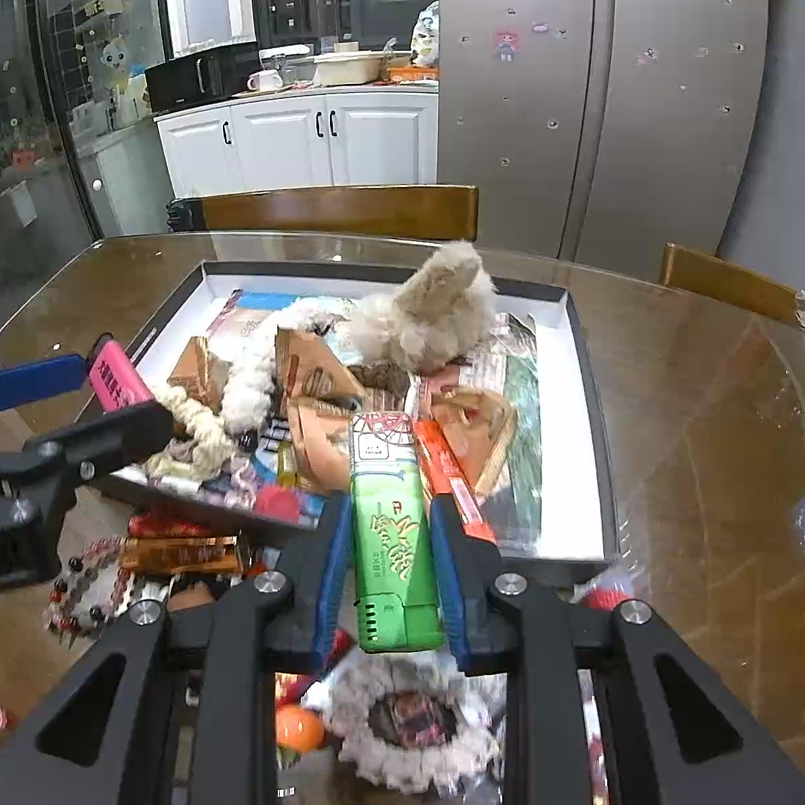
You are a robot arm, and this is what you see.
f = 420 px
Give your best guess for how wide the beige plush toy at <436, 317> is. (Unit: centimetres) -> 5.8 cm
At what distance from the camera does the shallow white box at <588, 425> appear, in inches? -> 8.8 in
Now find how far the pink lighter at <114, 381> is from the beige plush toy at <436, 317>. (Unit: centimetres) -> 18.3 cm
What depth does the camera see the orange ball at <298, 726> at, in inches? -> 5.0 in
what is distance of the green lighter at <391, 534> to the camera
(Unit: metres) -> 0.117 m
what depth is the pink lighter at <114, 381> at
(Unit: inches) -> 5.8 in
